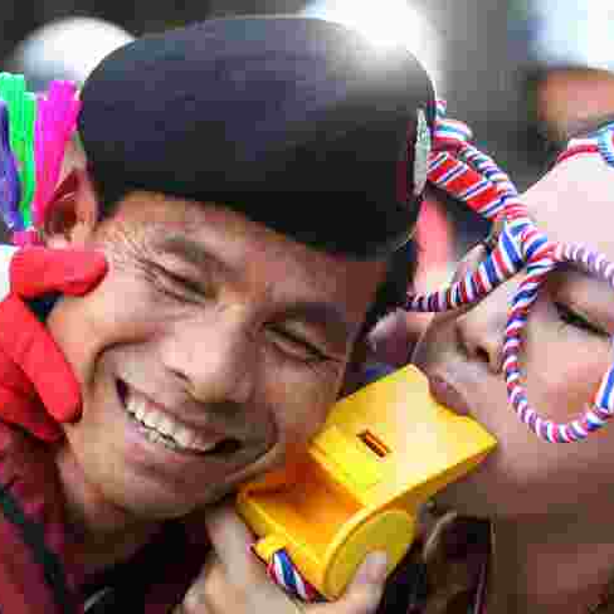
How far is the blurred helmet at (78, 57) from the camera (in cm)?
514.8
